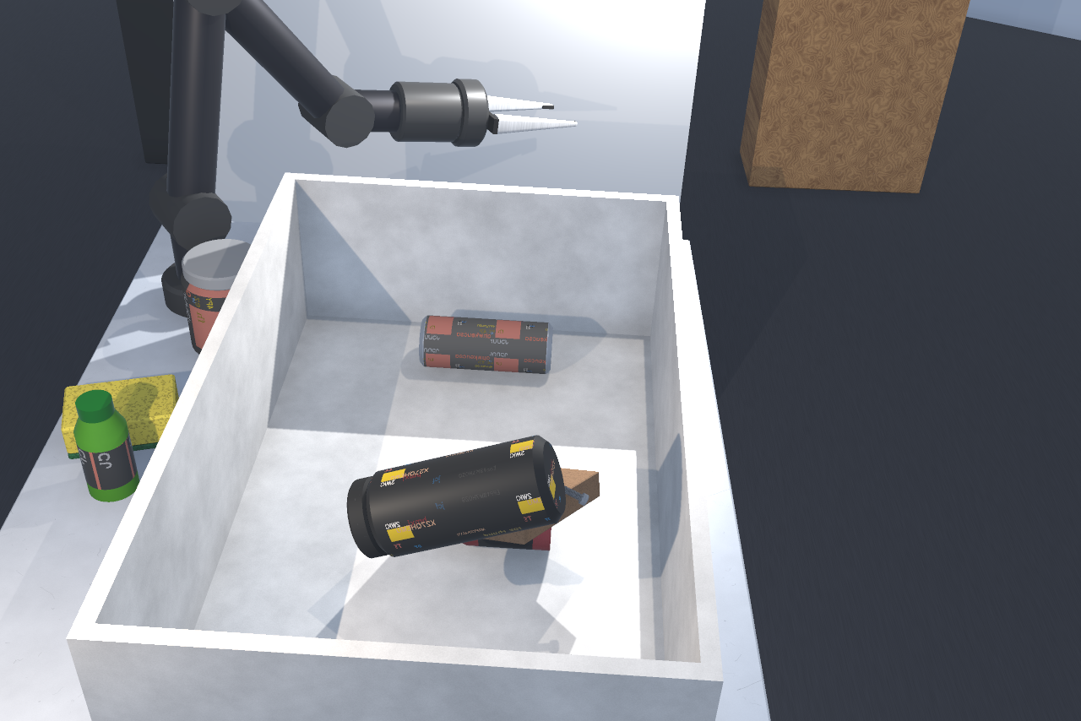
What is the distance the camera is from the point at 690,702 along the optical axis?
0.723 m

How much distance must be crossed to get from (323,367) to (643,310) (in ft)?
1.125

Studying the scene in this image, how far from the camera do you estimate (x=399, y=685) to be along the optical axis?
0.727 metres

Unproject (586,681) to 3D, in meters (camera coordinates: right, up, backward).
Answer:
(0.028, -0.196, -0.716)

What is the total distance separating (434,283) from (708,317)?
1.371 m

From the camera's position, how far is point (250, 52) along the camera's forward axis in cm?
120.6

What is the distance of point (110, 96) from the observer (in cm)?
328.9

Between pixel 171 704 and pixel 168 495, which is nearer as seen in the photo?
pixel 171 704

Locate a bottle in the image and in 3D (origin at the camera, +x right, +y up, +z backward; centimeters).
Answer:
(105, 447), at (-37.5, -7.5, -101.2)

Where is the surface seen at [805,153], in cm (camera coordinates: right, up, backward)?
(66.6, 52.1, -295.5)

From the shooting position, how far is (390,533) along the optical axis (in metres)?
0.843

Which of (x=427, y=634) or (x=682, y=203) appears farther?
(x=682, y=203)

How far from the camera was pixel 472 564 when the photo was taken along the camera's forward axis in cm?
100.2

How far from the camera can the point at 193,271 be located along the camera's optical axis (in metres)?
1.161

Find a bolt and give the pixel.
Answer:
[577,496]

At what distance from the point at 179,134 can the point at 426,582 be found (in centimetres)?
52.4

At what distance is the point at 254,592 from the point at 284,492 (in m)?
0.119

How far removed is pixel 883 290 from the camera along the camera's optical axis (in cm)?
265.4

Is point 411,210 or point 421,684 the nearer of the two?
point 421,684
